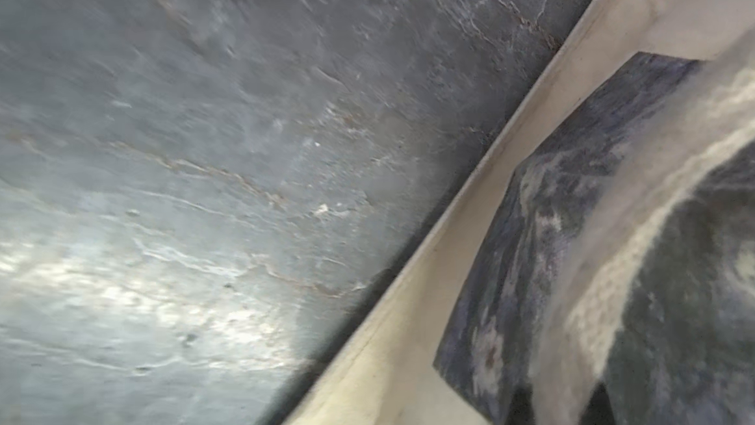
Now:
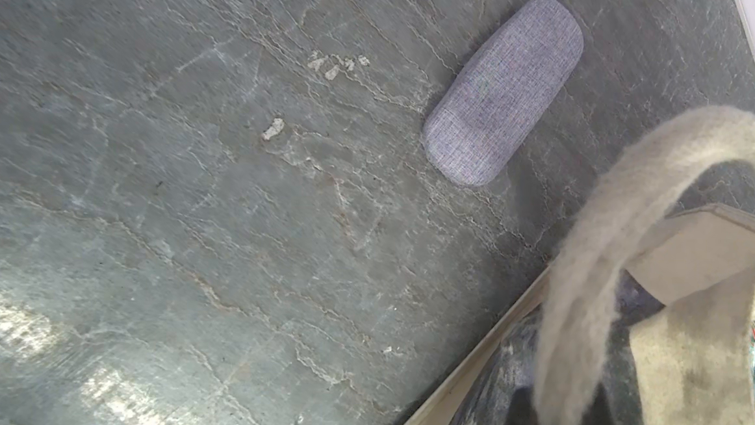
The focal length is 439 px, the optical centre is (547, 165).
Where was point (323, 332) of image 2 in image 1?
[183, 202]
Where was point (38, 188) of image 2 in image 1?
out of view
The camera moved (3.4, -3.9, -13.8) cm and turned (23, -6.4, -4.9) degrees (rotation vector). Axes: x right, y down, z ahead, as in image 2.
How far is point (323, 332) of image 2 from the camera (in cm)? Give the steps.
Same point in image 1: (183, 202)
Lens distortion: small, but non-square pixels can throw off triangulation
Depth ≈ 29.1 cm
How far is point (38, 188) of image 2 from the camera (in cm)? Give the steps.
Same point in image 1: out of view, so can't triangulate
Depth ≈ 21.5 cm
